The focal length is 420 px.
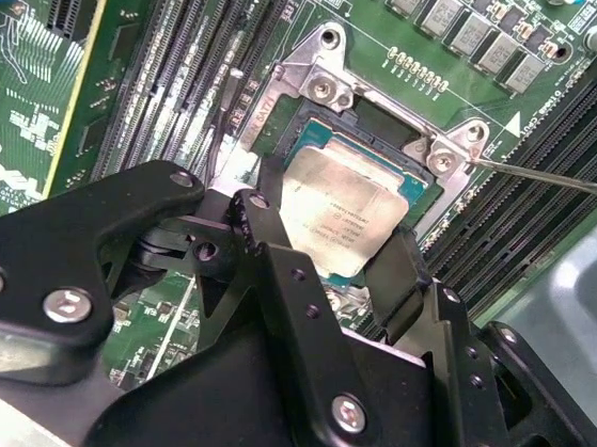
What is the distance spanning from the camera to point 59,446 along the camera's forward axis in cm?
5.5

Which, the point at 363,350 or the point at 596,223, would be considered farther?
the point at 596,223

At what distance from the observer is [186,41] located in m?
0.127

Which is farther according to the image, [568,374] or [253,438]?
[568,374]

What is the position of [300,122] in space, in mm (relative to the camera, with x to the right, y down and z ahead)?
(1, -33, 137)

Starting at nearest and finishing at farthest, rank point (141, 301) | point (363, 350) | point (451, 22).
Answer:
1. point (363, 350)
2. point (451, 22)
3. point (141, 301)

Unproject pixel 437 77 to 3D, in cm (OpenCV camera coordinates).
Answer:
(4.3, -4.5, 13.1)

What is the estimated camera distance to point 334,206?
0.477 feet

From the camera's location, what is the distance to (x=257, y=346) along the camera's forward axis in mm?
77

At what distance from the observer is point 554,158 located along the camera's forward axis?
0.467ft

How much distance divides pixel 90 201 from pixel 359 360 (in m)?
0.063

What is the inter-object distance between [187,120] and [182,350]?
11.0 cm

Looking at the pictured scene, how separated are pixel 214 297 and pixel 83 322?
0.050m

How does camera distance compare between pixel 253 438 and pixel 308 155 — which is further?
pixel 308 155

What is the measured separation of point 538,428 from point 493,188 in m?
0.080

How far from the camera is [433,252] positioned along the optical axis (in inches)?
6.37

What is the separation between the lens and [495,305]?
17.3 cm

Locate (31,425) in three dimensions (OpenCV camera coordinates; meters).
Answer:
(-0.035, 0.027, 0.055)

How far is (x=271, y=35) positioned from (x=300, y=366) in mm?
99

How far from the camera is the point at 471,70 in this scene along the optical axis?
0.424 feet

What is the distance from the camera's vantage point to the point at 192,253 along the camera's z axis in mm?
107

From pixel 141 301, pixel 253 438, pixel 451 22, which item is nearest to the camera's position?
pixel 253 438

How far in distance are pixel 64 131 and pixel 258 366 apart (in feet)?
0.264
